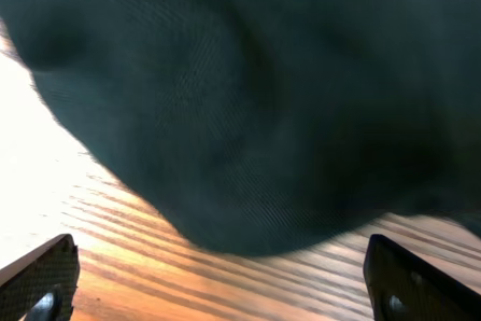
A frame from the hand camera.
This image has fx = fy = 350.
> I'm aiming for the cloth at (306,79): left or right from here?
Right.
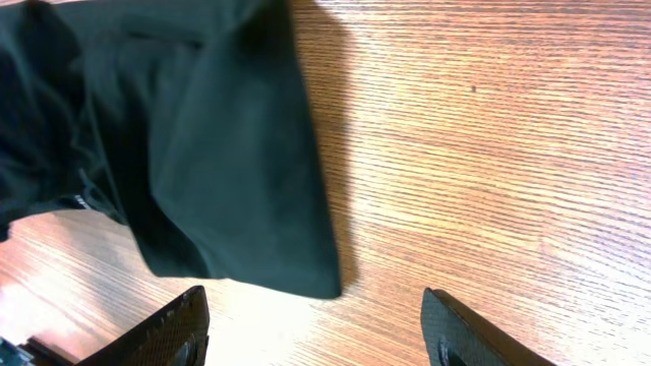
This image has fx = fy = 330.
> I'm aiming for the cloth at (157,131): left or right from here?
Left.
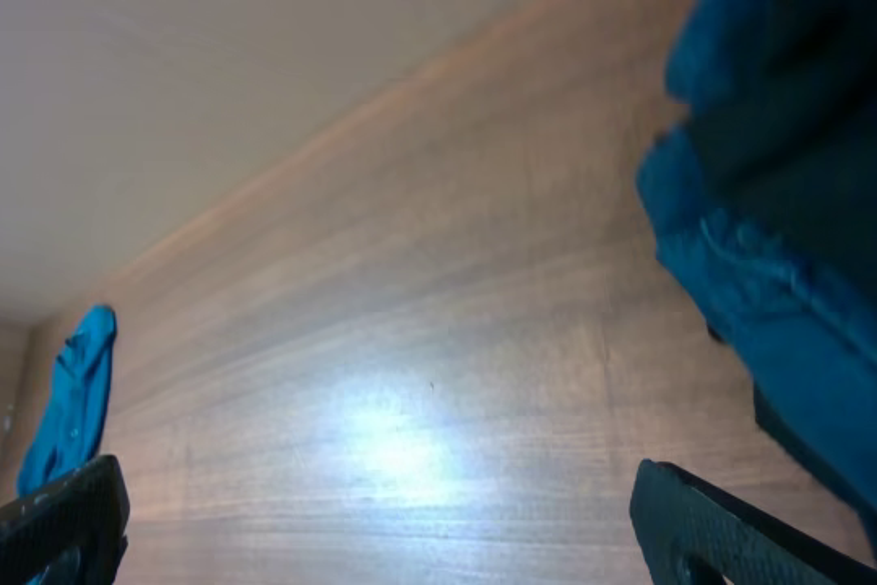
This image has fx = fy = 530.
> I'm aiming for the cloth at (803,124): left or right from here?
Right.
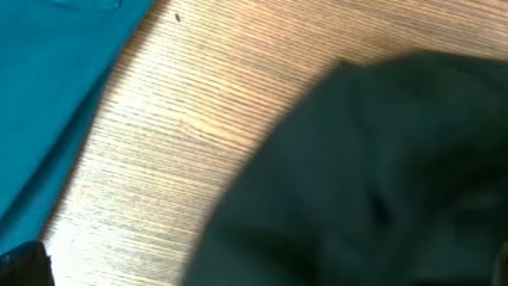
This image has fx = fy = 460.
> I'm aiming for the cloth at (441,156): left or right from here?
Right.
